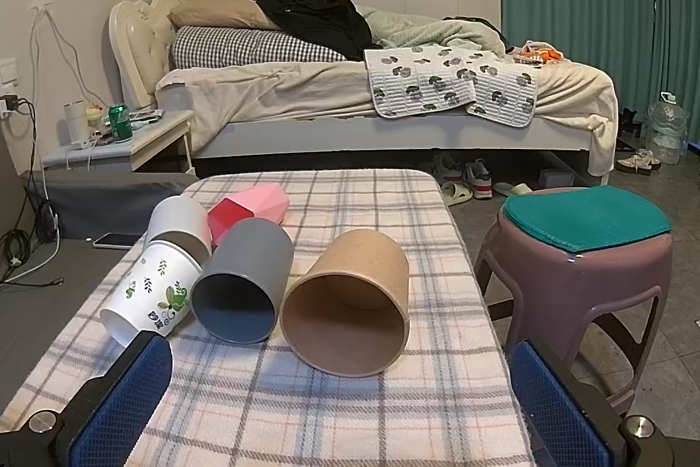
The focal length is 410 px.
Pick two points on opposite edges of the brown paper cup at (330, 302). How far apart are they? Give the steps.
True size ≈ 8.3 cm
Endpoints: (283, 302), (407, 302)
Size in the image = 407 − 283 = 124 px
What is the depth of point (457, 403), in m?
0.246
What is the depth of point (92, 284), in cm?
72.0
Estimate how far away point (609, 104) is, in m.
1.379
